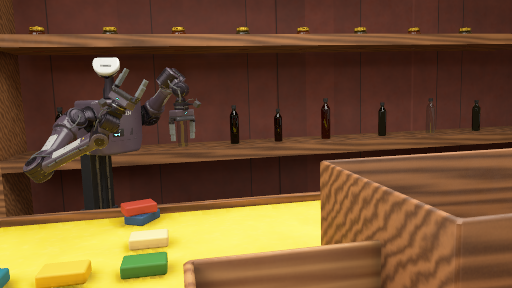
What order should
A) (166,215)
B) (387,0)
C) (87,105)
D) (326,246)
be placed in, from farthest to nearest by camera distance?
(387,0) > (87,105) > (166,215) > (326,246)

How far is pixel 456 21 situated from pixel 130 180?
330.5 centimetres

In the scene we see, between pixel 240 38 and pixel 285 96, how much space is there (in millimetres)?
877

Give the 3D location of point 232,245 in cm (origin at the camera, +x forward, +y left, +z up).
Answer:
(136.8, 8.0, -34.5)

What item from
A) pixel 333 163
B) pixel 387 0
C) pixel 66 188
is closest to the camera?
pixel 333 163

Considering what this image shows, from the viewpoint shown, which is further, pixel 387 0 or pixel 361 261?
pixel 387 0

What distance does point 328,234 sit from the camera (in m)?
1.188

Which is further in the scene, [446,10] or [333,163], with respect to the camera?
[446,10]

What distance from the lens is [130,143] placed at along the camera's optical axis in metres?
2.047

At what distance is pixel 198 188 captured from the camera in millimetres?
3483

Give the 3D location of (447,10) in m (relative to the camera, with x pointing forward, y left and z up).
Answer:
(3.760, -1.788, 1.246)

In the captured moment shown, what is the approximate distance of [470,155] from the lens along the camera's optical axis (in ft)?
4.318

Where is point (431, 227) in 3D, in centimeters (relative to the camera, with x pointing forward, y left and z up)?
(69.8, -30.4, -14.5)

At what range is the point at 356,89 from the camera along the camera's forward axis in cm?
366.9

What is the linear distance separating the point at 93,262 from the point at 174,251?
250 millimetres

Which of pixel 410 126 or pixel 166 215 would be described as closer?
pixel 166 215

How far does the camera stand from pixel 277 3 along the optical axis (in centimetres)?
343.8

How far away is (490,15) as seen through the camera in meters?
3.855

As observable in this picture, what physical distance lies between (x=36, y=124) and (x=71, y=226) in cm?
189.0

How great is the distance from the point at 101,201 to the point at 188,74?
152.6 cm

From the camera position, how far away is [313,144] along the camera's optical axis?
3011mm

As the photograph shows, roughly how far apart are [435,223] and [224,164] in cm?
287.7

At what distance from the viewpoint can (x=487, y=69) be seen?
3.915 m
